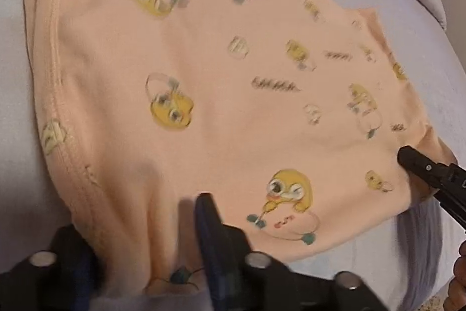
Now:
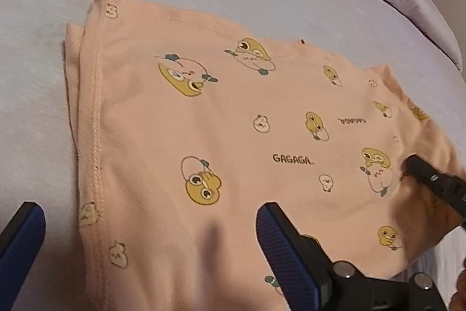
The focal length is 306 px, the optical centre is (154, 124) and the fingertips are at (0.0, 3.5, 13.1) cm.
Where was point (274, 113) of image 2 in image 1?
[252, 38]
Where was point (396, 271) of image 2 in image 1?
[400, 209]
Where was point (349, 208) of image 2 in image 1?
[337, 145]
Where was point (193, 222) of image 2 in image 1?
[162, 146]
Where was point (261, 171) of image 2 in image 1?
[238, 96]
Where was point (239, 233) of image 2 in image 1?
[214, 163]
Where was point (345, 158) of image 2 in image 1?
[331, 91]
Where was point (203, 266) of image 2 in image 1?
[175, 198]
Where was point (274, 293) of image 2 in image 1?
[258, 233]
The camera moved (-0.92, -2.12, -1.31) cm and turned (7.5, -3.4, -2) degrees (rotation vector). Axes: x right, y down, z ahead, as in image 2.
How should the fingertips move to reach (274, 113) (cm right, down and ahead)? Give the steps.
Match in image 1: (252, 38)
Lens distortion: too large to triangulate
Depth by eye ≈ 19.7 cm
Right of the camera ≈ 8.1 cm
Down from the camera ≈ -0.7 cm
From the fingertips = (right, down, depth) - fingertips = (8.1, -0.7, 19.7) - (0.0, 3.5, 13.1) = (8.1, -4.2, 6.6) cm
Between the fingers? no
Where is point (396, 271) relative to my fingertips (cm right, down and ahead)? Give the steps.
Match in image 1: (400, 209)
Lens distortion: too large to triangulate
Depth by eye ≈ 15.3 cm
Right of the camera ≈ 17.9 cm
Down from the camera ≈ 10.9 cm
From the fingertips = (right, down, depth) - fingertips = (17.9, 10.9, 15.3) - (0.0, 3.5, 13.1) = (17.9, 7.4, 2.2) cm
Between the fingers? no
